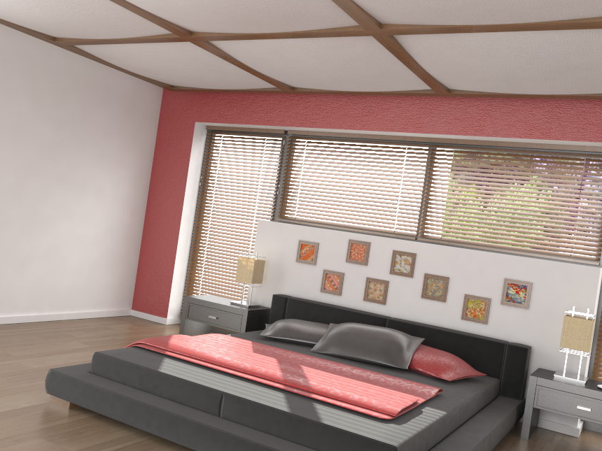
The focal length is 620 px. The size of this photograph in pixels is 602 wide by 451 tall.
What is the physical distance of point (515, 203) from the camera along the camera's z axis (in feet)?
16.2

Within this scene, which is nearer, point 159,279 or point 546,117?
point 546,117

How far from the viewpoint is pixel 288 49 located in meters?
4.18

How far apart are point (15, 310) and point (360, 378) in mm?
3314

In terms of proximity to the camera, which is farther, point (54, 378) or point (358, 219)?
point (358, 219)

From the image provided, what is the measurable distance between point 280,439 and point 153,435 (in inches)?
29.3

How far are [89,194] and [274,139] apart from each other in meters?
1.86

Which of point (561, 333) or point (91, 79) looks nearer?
point (561, 333)

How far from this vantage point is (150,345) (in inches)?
148

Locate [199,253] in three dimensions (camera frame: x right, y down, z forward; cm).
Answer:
(-105, 29, 643)

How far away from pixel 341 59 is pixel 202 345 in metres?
2.10

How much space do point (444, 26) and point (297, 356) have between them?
2.18 meters

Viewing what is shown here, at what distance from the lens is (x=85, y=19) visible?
4.10 metres

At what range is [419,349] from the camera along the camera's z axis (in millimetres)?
4367

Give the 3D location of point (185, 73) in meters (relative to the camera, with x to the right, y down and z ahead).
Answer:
(-0.96, -1.27, 5.19)

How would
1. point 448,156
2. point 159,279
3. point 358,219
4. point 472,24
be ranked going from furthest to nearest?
point 159,279 > point 358,219 > point 448,156 > point 472,24

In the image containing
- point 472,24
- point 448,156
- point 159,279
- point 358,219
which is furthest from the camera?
point 159,279

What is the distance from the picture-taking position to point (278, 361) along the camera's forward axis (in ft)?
12.2

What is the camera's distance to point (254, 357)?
12.2 feet

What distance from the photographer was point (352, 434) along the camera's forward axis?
8.92ft

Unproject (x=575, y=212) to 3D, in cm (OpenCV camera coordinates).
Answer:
(211, -10, 478)

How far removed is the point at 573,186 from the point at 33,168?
14.6 feet

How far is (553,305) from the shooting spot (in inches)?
177
